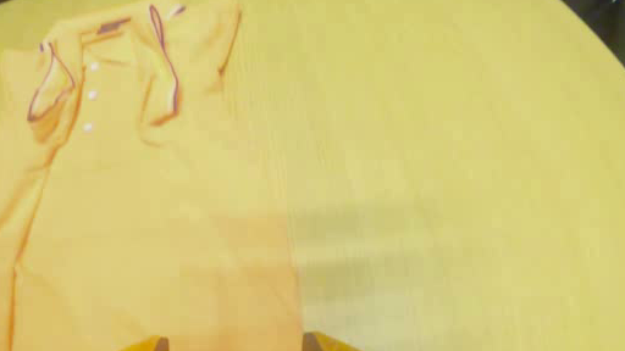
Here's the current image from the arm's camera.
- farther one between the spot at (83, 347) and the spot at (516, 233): the spot at (516, 233)
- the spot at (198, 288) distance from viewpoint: 21.1 cm
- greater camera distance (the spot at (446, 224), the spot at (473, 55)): the spot at (473, 55)
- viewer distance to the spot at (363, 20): 37.0 cm
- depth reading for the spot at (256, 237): 23.2 cm
